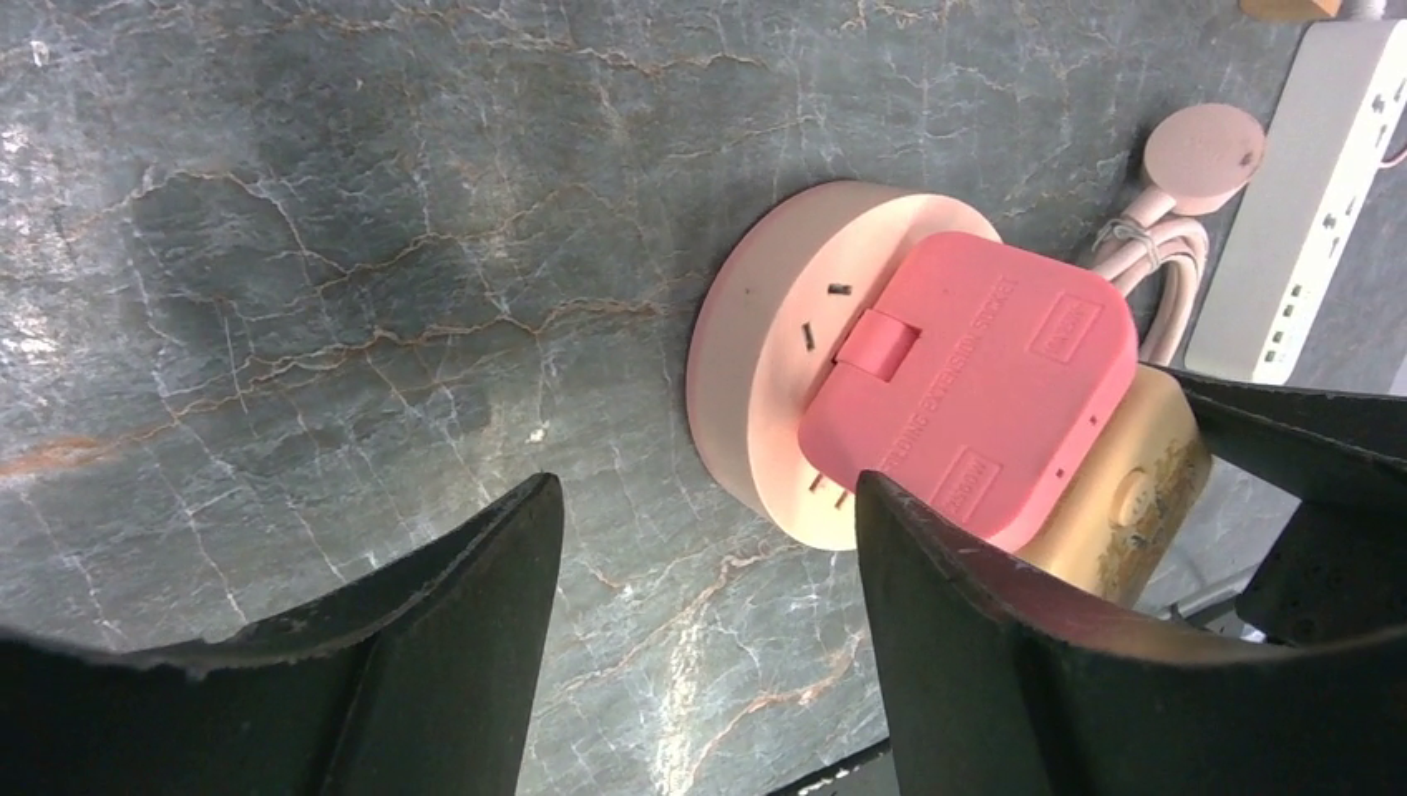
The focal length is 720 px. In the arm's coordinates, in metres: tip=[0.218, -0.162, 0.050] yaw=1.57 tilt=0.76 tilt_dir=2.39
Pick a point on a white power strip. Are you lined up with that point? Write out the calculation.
White power strip: at (1346, 87)
Where the gripper would land if lowered vertically: (614, 424)
Offset right in the image ≈ 0.330 m
Offset up in the image ≈ 0.087 m
Image right, in the arm's axes = (cos(yaw), sin(yaw)) = (cos(1.57), sin(1.57)) = (0.001, 1.000)
Image up, in the arm's axes = (-sin(yaw), cos(yaw)) = (-1.000, 0.001)
Move = offset right · image right + offset up · image up = 0.330 · (0.001, 1.000) + 0.087 · (-1.000, 0.001) = (-0.087, 0.330) m
Target = tip + move = (0.218, -0.162) + (-0.087, 0.330) = (0.131, 0.168) m
Length of the move = √((-0.087)² + 0.330²) = 0.341 m
Lined up (within 0.02 m)? 0.341 ≥ 0.02, so no
